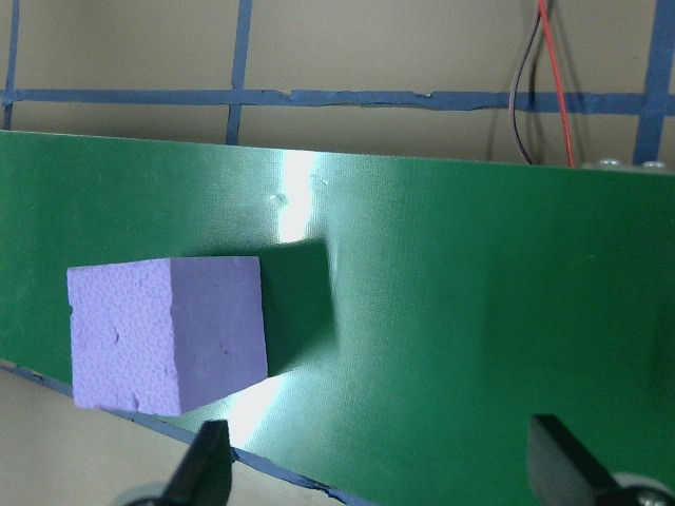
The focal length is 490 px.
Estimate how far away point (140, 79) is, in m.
0.355
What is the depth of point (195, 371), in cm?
18.8
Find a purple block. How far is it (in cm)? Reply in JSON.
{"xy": [168, 333], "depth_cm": 18.0}
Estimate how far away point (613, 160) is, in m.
0.230
